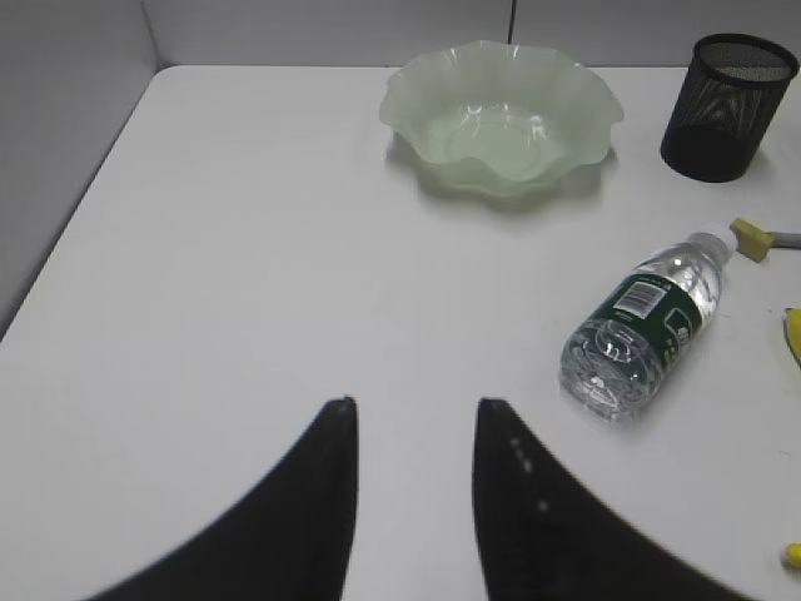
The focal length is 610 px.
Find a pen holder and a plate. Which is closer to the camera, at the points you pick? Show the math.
Pen holder: at (729, 105), depth ≈ 50.6 cm
Plate: at (413, 102), depth ≈ 59.5 cm
Compare the depths: 50.6 < 59.5
Closer to the camera: pen holder
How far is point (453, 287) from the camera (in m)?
0.473
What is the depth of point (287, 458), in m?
0.093
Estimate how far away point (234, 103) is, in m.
0.659
